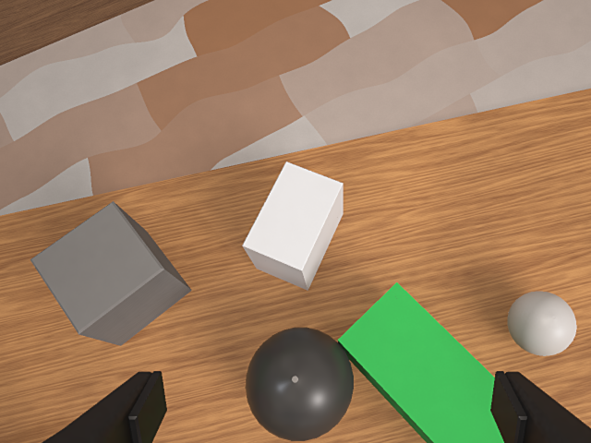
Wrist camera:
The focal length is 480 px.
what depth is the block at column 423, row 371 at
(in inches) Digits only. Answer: 9.5
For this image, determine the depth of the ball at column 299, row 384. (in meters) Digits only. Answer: 0.228
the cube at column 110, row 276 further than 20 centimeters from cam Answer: Yes
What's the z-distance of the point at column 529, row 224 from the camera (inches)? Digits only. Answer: 11.9
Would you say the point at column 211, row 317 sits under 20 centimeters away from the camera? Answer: No
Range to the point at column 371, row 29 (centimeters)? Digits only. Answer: 37.1
